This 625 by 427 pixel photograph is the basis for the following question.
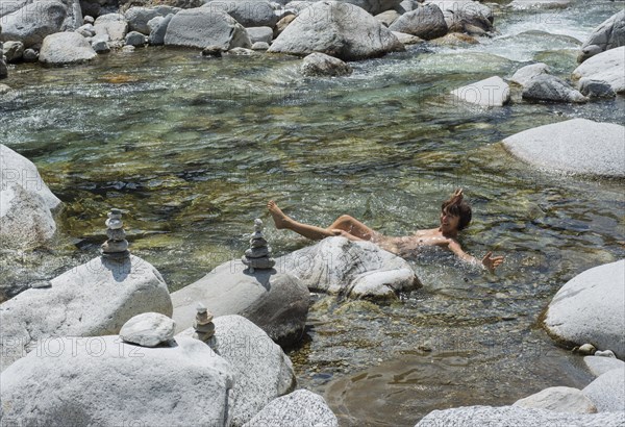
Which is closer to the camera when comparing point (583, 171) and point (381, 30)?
point (583, 171)

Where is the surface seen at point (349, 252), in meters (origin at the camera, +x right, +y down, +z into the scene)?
(0.35, 0.37, 8.72)

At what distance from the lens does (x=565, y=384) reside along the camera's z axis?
22.2 ft

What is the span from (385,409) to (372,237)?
3.38m

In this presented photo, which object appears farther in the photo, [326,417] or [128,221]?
[128,221]

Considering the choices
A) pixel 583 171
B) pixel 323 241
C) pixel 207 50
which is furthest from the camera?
pixel 207 50

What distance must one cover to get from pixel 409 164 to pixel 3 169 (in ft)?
16.8

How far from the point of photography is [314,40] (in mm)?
19312

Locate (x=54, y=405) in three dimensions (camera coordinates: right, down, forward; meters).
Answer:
(-1.44, 1.08, 5.18)

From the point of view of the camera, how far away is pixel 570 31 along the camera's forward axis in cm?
2227

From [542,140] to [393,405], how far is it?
6.86 metres

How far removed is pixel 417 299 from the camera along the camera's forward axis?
827cm

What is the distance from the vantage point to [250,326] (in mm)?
6590

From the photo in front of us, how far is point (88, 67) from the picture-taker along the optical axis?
746 inches

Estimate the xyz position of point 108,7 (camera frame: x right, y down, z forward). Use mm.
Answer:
(-5373, -5428, 24438)

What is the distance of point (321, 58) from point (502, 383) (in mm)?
11729

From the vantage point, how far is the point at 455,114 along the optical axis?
14930 mm

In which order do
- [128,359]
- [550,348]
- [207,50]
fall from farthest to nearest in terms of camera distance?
[207,50], [550,348], [128,359]

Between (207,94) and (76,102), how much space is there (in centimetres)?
225

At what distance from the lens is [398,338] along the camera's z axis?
24.5 ft

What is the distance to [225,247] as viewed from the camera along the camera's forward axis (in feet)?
31.1

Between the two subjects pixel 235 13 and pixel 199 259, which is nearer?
pixel 199 259

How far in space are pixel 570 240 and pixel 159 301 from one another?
494cm
